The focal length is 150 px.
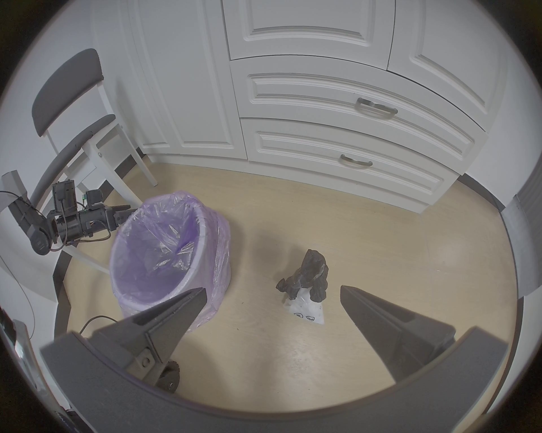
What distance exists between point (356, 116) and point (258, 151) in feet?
1.145

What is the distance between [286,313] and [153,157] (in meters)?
1.123

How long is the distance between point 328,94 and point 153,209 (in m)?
0.494

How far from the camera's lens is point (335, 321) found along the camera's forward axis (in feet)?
1.053

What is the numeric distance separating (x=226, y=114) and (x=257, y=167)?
0.246 metres

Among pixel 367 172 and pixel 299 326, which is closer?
pixel 299 326

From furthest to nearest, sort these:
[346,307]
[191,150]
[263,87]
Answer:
[191,150] > [263,87] > [346,307]

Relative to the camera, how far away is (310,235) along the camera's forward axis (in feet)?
1.538

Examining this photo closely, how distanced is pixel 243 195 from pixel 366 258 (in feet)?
1.643

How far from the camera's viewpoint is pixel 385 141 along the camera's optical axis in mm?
328

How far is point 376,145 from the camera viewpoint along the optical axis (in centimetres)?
34.8

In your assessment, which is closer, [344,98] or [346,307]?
[346,307]

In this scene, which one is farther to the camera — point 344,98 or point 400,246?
point 400,246

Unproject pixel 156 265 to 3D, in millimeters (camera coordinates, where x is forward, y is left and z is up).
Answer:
(293, 282, -121)

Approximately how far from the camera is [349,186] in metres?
0.528

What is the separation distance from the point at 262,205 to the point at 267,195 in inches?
2.04

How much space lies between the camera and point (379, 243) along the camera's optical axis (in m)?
0.432

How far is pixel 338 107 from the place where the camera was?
0.307m

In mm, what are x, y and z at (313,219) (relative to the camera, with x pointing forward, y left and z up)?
(502, -150, -11)

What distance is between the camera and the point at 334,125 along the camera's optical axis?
13.84 inches

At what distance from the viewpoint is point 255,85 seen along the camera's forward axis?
0.322 meters

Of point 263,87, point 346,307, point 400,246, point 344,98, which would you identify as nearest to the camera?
point 346,307

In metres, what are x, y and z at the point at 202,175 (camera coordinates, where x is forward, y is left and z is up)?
(0.675, 0.343, 0.205)
